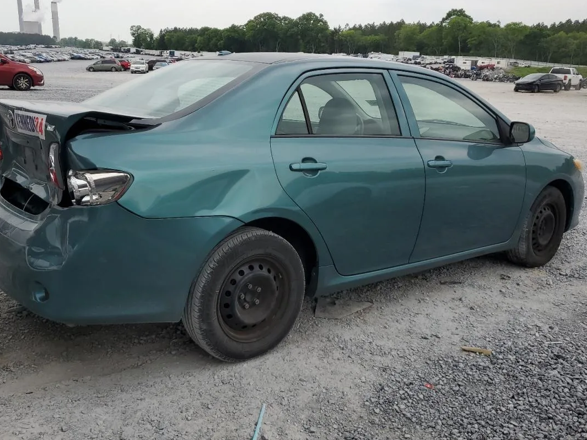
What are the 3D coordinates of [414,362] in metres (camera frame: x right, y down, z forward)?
(0.67, 0.79, 3.16)

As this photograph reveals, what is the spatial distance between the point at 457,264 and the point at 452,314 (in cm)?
105

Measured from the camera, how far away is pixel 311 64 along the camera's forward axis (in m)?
3.34

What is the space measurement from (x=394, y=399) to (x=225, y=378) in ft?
2.79

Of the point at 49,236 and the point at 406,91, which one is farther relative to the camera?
the point at 406,91

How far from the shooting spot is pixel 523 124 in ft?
13.7

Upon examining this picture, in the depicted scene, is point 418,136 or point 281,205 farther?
point 418,136

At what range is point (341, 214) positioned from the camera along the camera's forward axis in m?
3.21

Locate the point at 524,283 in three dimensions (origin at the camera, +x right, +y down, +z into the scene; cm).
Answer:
(178, 49, 443)

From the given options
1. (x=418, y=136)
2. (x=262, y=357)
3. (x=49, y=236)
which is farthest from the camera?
(x=418, y=136)

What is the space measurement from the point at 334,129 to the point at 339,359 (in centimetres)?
132

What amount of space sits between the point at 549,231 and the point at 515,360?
6.39ft

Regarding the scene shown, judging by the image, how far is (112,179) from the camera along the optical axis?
246cm

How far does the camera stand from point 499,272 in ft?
15.2

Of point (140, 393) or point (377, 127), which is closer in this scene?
point (140, 393)

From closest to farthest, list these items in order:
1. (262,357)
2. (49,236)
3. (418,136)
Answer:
(49,236)
(262,357)
(418,136)

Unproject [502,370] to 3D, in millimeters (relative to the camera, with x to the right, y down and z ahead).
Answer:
(1131, 816, 3111)

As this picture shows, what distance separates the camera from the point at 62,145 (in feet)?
8.26

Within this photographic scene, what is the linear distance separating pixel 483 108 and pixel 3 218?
10.9ft

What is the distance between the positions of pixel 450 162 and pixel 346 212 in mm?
957

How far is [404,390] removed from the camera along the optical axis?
2870mm

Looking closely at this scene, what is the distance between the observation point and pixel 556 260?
16.3ft

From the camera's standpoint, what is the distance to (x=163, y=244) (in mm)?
2581
